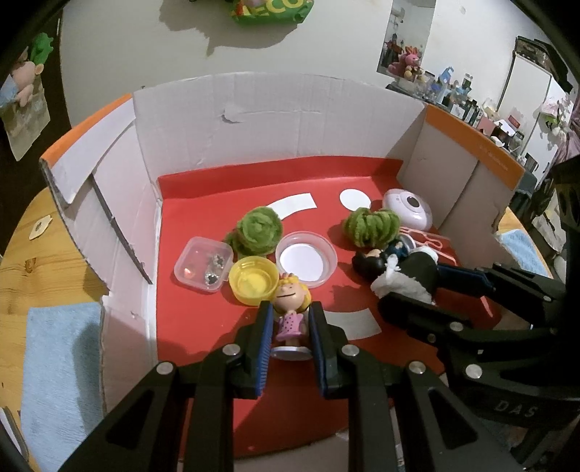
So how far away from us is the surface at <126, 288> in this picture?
0.098m
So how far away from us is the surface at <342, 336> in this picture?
0.091m
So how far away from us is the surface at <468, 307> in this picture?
0.135m
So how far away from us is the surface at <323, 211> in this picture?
0.193m
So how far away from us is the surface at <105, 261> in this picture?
0.081m
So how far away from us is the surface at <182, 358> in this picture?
0.105m
